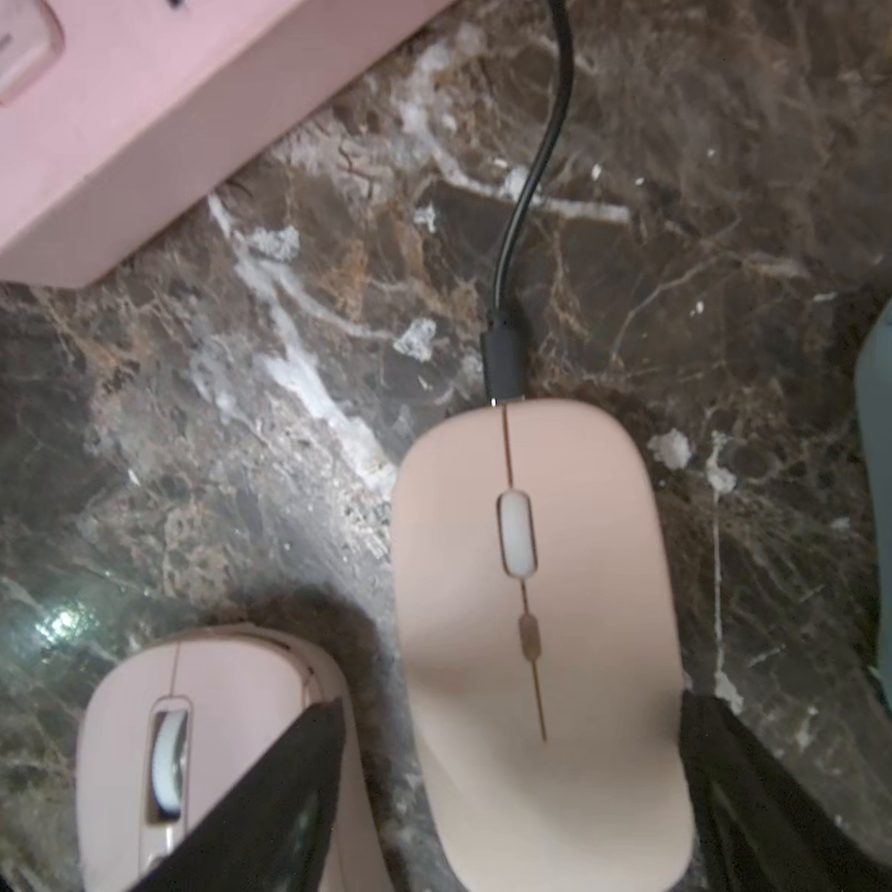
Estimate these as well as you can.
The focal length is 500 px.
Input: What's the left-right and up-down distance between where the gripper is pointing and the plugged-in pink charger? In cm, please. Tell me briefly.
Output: Shift 8.7 centimeters left and 9.6 centimeters up.
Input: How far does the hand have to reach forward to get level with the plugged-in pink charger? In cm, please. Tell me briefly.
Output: 4.3 centimeters ahead.
